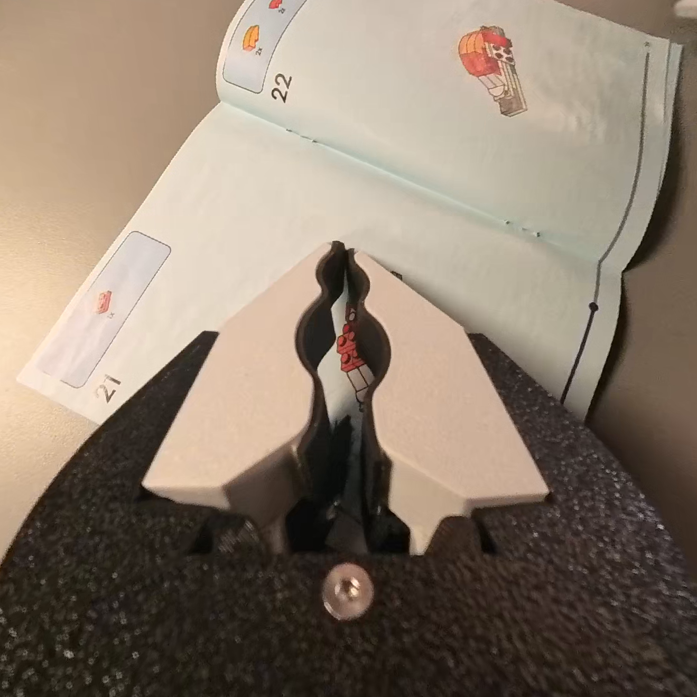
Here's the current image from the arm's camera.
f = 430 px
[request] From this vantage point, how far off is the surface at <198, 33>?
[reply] The distance from the camera to the surface at <198, 33> is 171 millimetres.
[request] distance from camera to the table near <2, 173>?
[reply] From the lens, the table near <2, 173> is about 153 millimetres away.
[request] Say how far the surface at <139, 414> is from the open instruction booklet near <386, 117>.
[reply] The distance of the surface at <139, 414> from the open instruction booklet near <386, 117> is about 142 millimetres.
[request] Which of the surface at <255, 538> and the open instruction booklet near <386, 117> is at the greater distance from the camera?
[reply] Of the surface at <255, 538> and the open instruction booklet near <386, 117>, the one with the larger depth is the open instruction booklet near <386, 117>.
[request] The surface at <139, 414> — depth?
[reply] From where the picture was taken, the surface at <139, 414> is about 78 millimetres away.
